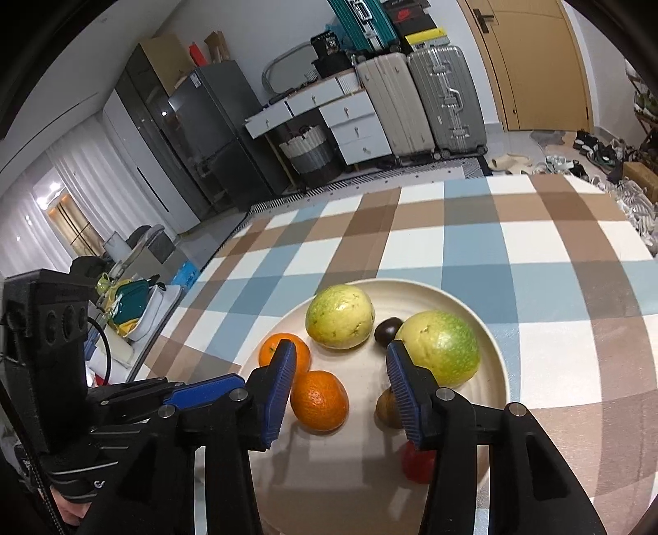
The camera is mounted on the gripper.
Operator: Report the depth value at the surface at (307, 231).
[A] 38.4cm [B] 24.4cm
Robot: A
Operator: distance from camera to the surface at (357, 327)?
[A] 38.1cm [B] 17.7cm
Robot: B
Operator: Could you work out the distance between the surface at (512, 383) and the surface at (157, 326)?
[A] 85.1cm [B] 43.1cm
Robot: A
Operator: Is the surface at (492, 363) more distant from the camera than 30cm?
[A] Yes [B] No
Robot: B
